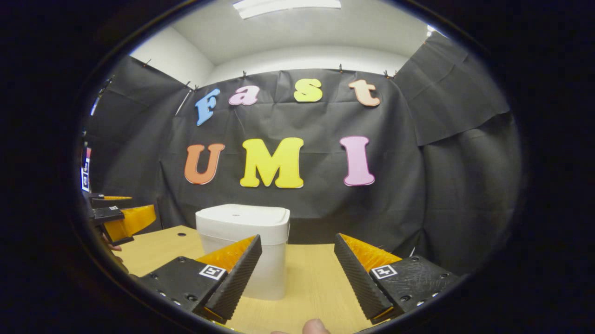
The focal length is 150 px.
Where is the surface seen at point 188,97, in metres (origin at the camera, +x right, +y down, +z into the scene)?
(-1.060, -0.812, 0.933)

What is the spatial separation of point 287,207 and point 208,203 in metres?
0.490

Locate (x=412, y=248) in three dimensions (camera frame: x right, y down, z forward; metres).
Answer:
(0.737, 0.571, 0.626)

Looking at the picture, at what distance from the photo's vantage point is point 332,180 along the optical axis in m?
0.744

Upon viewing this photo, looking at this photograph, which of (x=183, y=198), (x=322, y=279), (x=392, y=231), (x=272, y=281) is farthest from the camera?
(x=183, y=198)

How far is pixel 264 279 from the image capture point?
23.6 centimetres

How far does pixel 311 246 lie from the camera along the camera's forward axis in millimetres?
693

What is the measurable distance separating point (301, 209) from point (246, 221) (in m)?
0.511

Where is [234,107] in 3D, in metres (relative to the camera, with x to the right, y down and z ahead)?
(-0.451, -0.510, 0.872)

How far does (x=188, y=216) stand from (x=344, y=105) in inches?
51.99

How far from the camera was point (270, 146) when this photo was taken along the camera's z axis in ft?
2.675

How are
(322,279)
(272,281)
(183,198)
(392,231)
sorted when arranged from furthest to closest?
(183,198)
(392,231)
(322,279)
(272,281)

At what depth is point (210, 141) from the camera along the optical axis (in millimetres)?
841

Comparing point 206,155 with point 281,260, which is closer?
point 281,260

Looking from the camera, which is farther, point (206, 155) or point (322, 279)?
point (206, 155)

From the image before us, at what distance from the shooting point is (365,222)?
706 mm

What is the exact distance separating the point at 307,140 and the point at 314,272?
0.729 meters

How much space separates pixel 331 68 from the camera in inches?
34.49

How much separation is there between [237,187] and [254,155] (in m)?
0.234

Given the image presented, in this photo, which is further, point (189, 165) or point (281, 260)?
point (189, 165)

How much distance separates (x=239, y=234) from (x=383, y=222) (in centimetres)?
75.1

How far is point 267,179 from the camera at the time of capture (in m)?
0.790

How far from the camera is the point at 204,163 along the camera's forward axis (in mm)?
810
